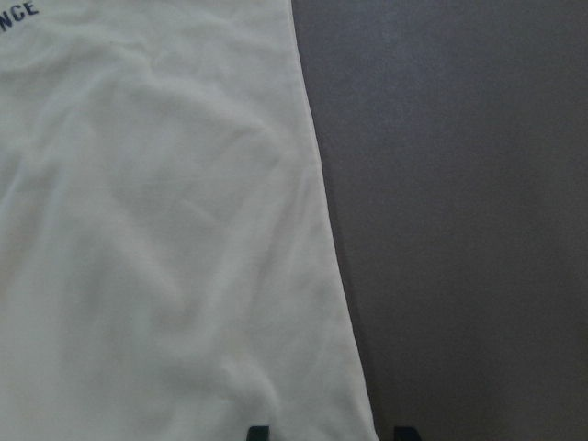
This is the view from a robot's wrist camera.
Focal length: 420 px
i need the depth for point (x=168, y=84)
(in inches) Format: JSON
Answer:
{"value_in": 7.7}
i need the depth for point (x=260, y=347)
(in inches) Format: JSON
Answer:
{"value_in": 6.3}
i need the depth for point (x=64, y=331)
(in inches) Format: JSON
Answer:
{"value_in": 6.4}
